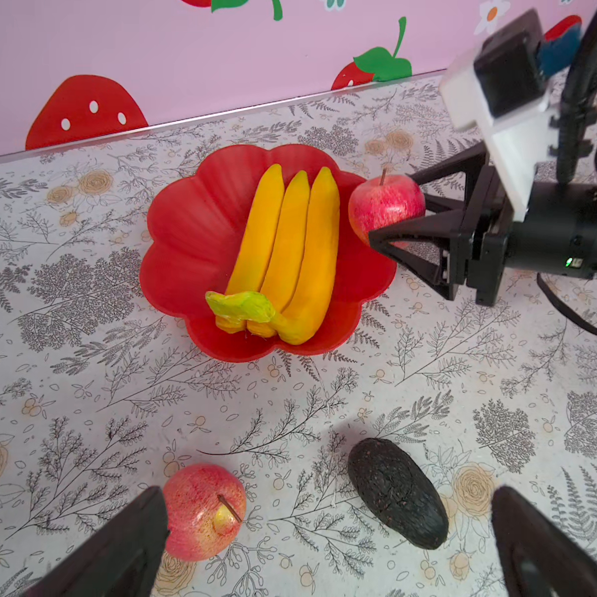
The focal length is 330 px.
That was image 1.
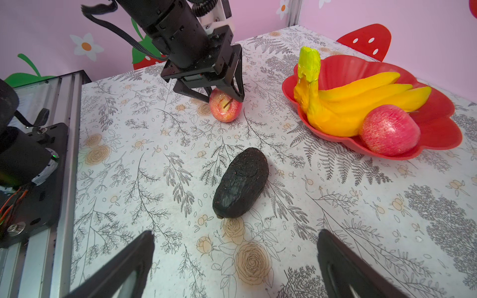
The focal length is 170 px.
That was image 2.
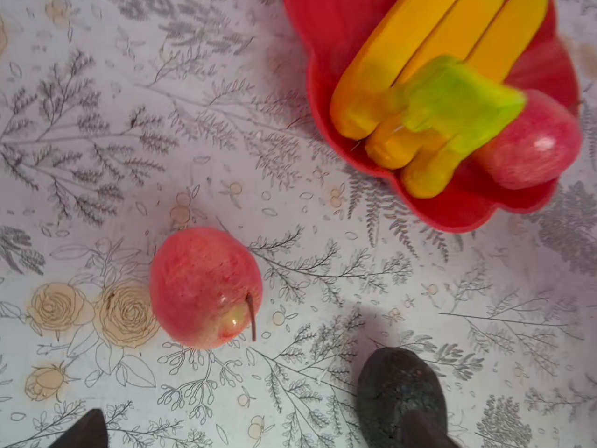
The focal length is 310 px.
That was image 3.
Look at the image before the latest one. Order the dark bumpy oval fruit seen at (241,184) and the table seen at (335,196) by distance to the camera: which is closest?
the dark bumpy oval fruit
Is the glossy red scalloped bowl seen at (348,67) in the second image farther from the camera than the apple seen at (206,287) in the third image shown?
yes
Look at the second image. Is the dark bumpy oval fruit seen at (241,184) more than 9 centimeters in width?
no
